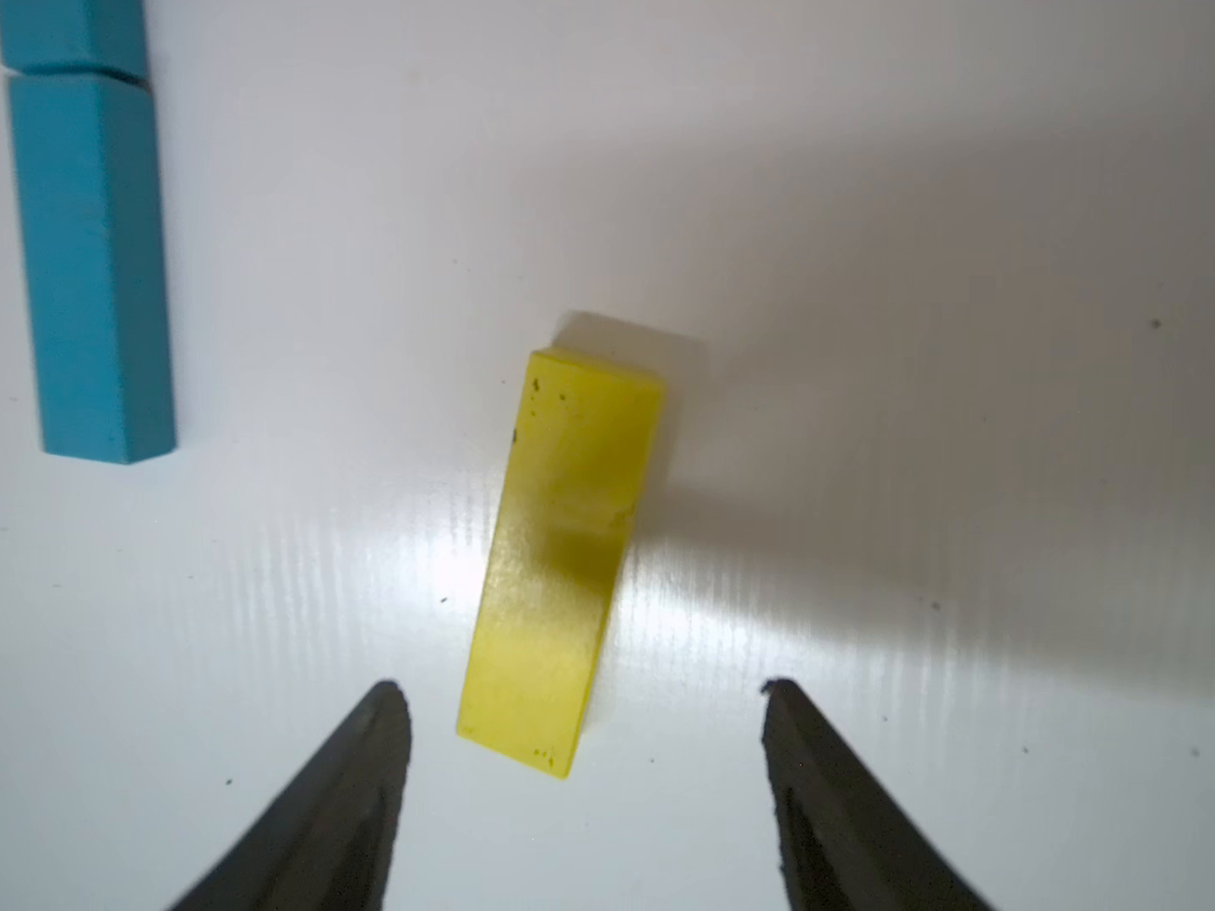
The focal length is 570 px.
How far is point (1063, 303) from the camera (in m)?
0.111
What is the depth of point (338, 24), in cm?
13.2
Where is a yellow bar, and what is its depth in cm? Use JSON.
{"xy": [589, 409], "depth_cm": 11.7}
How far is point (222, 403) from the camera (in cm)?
15.3
